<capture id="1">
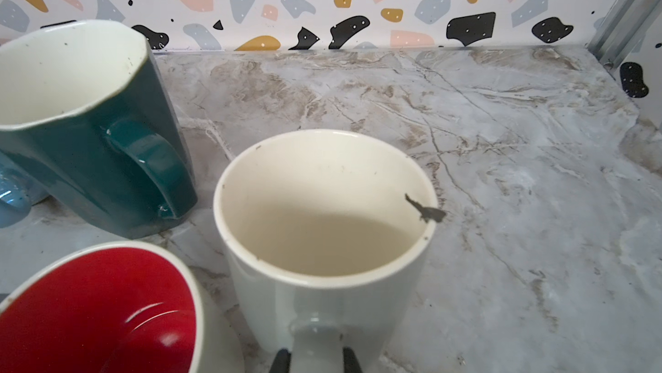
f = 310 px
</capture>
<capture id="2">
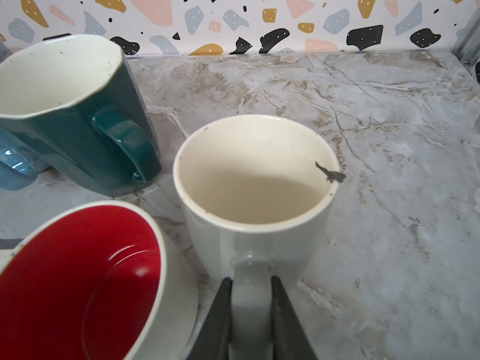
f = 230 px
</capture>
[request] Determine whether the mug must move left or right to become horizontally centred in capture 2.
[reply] right
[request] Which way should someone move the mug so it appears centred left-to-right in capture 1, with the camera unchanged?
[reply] right
